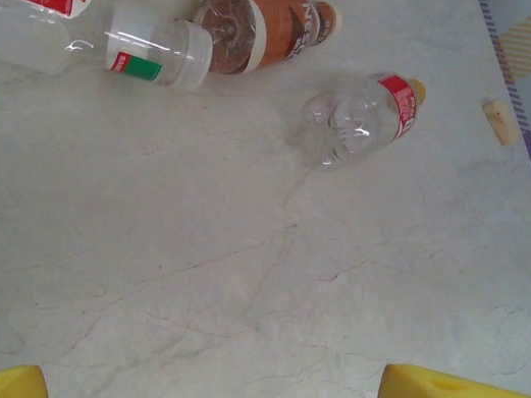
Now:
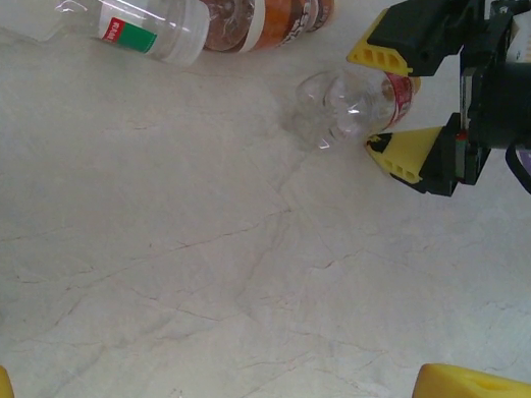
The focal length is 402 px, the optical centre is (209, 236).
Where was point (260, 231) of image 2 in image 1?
[266, 247]
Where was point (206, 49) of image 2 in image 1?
[210, 72]
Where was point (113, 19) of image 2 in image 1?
[120, 53]
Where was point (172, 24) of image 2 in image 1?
[177, 53]
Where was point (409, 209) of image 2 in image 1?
[415, 217]
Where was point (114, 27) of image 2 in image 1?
[121, 60]
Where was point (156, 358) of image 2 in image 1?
[168, 376]
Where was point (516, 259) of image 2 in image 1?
[525, 261]
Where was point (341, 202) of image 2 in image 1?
[347, 213]
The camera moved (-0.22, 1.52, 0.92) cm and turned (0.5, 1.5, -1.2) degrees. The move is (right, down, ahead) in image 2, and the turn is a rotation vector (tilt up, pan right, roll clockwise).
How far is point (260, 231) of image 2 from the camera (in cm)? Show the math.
In image 1: (266, 247)
Lens distortion: small
Without the rotation = (266, 247) rotated by (-0.5, -1.5, 1.2) degrees = (255, 252)
Disparity in y = 252 - 231 = 21 px
Pixels from centre = 252 - 236 = 16 px
Depth = (focal length * move down - pixels from centre * move ahead) / disparity = (402 * 1.52 - 16 * 0.92) / 21 = (611.04 - 14.72) / 21 = 596.32 / 21 = 28.4 cm
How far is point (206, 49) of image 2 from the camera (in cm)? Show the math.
In image 1: (210, 72)
Lens distortion: small
Without the rotation = (210, 72) rotated by (-0.5, -1.5, 1.2) degrees = (203, 76)
Disparity in y = 76 - 49 = 27 px
Pixels from centre = 76 - 236 = -160 px
Depth = (focal length * move down - pixels from centre * move ahead) / disparity = (402 * 1.52 - (-160) * 0.92) / 27 = (611.04 - (-147.2)) / 27 = 758.24 / 27 = 28.1 cm
